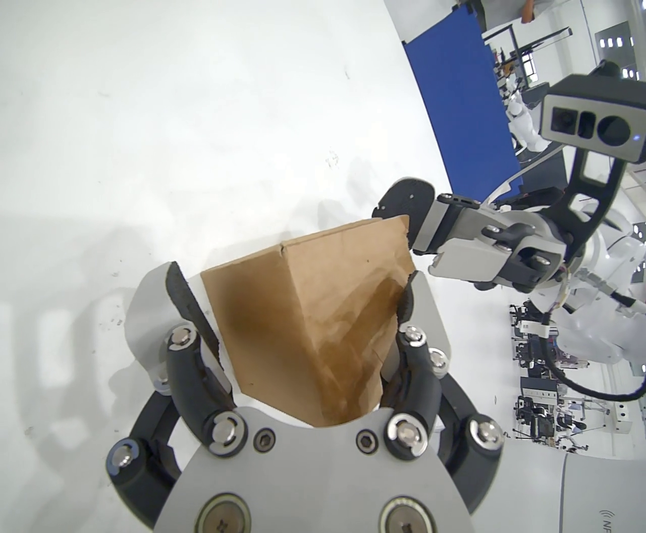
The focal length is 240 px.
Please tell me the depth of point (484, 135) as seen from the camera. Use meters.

0.783m.

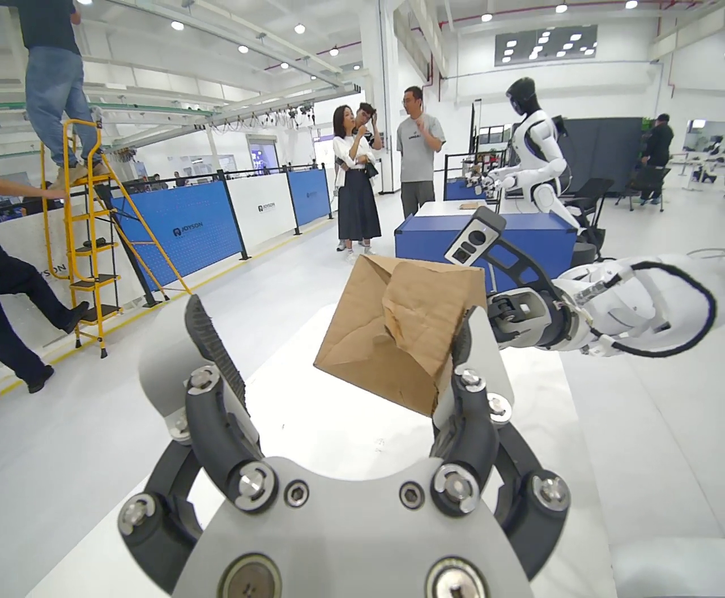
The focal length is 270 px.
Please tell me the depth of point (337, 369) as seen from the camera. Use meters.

0.147m.

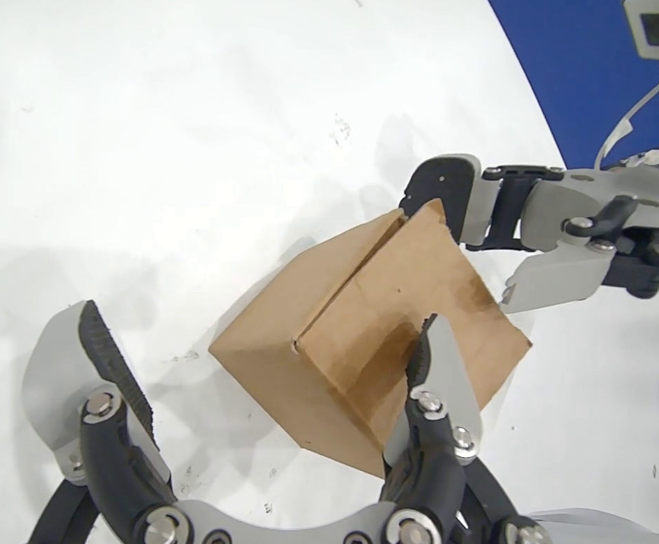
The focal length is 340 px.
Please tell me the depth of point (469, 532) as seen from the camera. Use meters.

0.073m.

